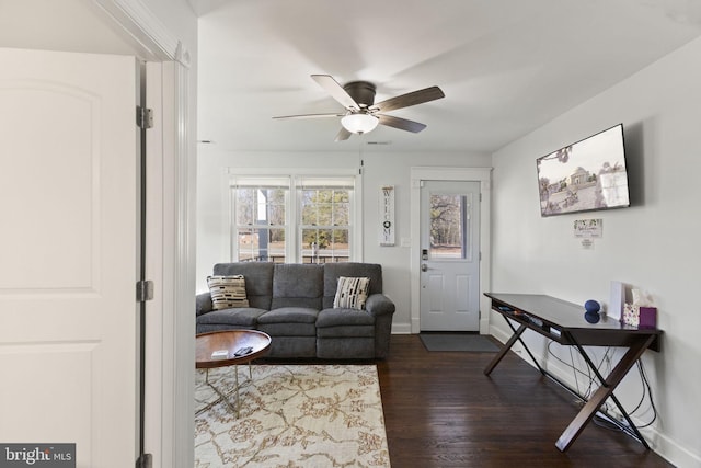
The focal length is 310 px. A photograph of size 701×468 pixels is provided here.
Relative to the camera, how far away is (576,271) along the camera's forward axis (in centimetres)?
275

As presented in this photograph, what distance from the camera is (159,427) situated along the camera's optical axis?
1.39 m

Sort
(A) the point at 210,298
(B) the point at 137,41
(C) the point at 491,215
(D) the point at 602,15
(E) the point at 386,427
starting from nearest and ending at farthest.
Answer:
(B) the point at 137,41 → (D) the point at 602,15 → (E) the point at 386,427 → (A) the point at 210,298 → (C) the point at 491,215

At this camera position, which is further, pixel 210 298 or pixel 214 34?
pixel 210 298

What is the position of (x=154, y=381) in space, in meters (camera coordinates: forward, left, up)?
(1.38, 0.86, -0.65)

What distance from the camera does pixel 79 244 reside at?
1355 millimetres

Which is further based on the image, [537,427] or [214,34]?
[537,427]

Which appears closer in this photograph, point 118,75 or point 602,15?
point 118,75

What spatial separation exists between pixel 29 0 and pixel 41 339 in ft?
4.38

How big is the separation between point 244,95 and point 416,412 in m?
2.86

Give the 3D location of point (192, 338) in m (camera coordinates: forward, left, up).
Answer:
(1.57, 0.79, -0.52)

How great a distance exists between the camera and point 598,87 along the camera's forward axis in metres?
2.40

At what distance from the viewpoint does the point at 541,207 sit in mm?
3141

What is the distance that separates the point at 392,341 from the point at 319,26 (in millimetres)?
3425

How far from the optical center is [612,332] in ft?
6.52

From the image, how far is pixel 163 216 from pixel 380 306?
2.42 m

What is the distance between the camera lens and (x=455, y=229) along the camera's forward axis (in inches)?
171

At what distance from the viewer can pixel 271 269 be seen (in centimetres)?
402

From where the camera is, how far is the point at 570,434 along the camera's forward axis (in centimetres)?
201

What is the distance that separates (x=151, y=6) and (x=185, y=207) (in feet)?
2.61

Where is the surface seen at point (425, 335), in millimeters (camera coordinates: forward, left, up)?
(4172, -994, -1349)

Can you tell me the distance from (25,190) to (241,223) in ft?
9.91

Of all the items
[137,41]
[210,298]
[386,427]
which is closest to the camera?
[137,41]
